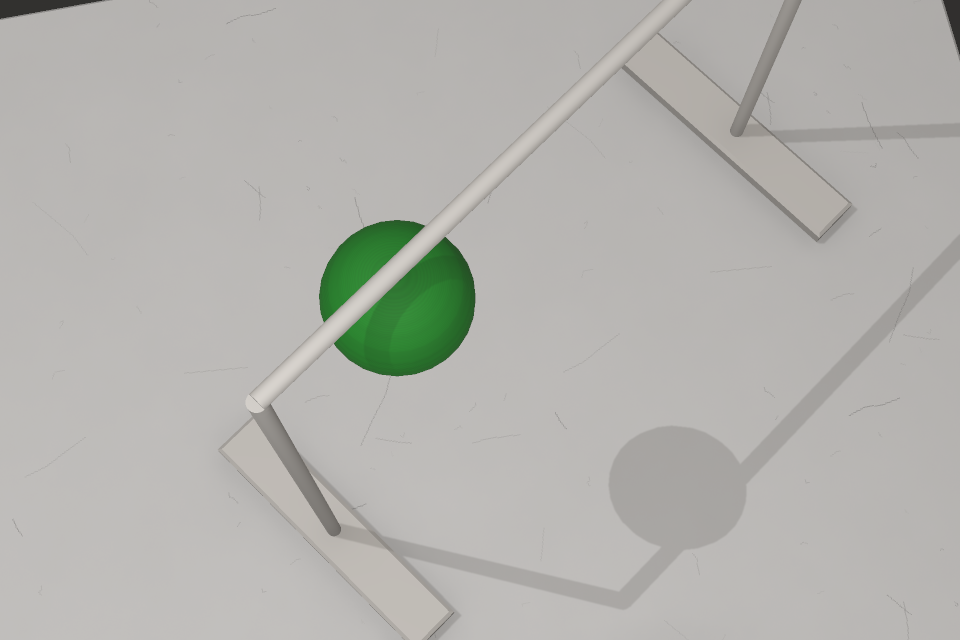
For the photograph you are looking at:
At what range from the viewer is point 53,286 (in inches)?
36.93

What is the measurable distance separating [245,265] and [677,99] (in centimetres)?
27.8

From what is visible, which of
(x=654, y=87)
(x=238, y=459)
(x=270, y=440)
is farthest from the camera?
(x=654, y=87)

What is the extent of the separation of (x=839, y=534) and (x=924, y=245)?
183mm

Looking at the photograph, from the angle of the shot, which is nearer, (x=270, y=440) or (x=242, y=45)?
(x=270, y=440)

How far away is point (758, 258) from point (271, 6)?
33.8cm

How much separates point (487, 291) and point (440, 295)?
345 millimetres

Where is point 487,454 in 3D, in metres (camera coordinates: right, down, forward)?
(0.004, 0.077, 0.913)

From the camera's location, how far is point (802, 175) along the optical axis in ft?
3.106

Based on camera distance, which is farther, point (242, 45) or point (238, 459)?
point (242, 45)

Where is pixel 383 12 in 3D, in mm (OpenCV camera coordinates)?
(-60, -191, 986)

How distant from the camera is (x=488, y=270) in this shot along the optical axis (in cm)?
94.2

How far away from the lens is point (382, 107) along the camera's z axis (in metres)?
0.969

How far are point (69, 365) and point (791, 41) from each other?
47.9cm

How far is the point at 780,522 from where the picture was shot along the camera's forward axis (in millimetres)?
904

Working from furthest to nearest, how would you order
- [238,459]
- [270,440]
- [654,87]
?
[654,87], [238,459], [270,440]

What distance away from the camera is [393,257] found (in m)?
0.578

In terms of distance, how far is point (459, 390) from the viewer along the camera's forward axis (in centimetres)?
92.3

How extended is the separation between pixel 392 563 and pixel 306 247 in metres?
0.197

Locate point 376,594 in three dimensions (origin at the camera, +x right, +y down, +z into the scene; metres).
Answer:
(-0.057, 0.152, 0.880)

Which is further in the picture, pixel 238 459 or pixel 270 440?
pixel 238 459

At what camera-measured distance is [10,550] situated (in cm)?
89.7

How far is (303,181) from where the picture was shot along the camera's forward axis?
3.138ft
